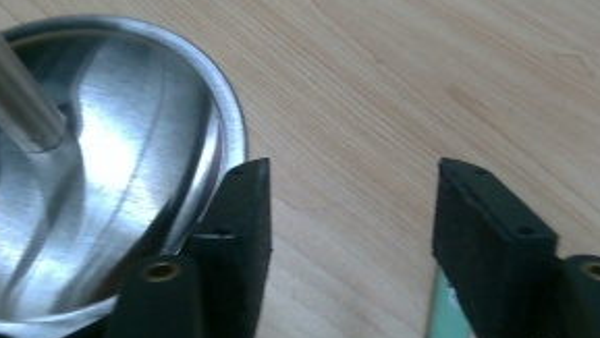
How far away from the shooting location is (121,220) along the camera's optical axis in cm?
17.5

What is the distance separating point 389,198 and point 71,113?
0.455ft

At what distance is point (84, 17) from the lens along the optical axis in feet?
0.700

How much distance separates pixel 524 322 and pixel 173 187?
0.139m

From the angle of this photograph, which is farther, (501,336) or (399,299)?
(399,299)

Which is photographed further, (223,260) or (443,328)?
(443,328)

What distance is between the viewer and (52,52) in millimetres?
206

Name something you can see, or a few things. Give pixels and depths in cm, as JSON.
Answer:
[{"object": "dish", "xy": [115, 175], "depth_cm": 18.2}]

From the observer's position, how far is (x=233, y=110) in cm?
19.4

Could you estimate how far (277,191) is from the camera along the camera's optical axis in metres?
0.184

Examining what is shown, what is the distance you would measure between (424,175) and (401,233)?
0.028 meters

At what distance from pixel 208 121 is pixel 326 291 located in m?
0.085

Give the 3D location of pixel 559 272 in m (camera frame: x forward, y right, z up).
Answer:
(0.069, 0.041, -0.016)

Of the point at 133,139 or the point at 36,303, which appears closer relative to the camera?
the point at 36,303

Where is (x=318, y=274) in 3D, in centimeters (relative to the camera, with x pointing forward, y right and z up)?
(17.0, 0.7, -4.0)

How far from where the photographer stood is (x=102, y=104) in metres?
0.196

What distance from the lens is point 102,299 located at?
0.534ft

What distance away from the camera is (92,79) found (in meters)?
0.201
